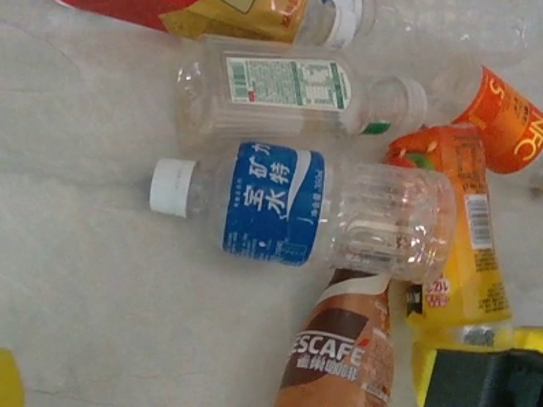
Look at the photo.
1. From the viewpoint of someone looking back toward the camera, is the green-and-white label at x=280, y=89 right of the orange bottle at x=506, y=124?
yes
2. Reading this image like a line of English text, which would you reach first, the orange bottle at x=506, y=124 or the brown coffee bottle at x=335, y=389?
the brown coffee bottle
